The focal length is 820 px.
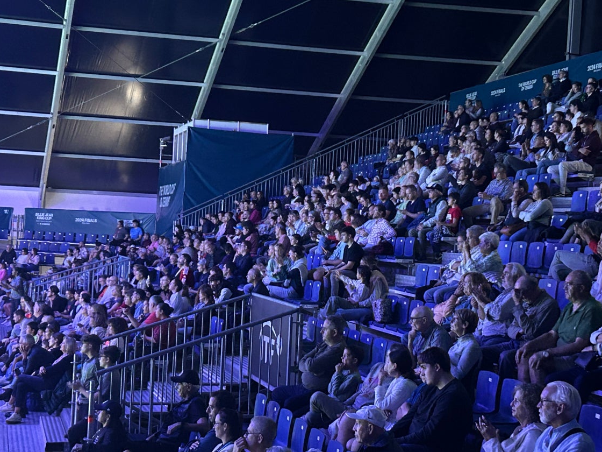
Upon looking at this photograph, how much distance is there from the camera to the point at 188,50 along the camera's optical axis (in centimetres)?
1755

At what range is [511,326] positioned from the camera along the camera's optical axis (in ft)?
19.4

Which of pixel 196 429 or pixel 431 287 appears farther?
pixel 431 287

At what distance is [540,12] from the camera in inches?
680

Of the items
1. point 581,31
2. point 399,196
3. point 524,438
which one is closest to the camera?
point 524,438

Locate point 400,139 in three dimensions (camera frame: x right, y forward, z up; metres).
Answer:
(2.07, 17.19, 1.80)

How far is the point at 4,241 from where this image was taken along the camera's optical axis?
2298 cm

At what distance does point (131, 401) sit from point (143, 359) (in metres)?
0.70

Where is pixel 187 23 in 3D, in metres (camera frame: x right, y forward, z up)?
(-2.31, 16.83, 4.13)

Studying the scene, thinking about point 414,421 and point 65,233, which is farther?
point 65,233

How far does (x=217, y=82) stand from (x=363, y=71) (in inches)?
128

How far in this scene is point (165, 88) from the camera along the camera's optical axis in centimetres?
1866

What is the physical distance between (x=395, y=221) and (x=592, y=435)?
7059 mm

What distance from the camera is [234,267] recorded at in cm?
1179

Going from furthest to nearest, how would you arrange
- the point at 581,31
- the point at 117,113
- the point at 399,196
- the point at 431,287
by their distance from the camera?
the point at 117,113, the point at 581,31, the point at 399,196, the point at 431,287

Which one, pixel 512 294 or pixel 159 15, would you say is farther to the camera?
pixel 159 15

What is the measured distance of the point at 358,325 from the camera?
320 inches

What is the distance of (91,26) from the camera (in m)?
16.7

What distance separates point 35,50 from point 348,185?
24.4 feet

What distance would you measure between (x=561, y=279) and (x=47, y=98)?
47.7 feet

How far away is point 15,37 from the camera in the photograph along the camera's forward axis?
16996mm

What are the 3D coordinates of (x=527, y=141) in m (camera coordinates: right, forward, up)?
(3.23, 11.70, 1.20)

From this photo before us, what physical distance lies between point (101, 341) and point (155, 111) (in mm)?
11389
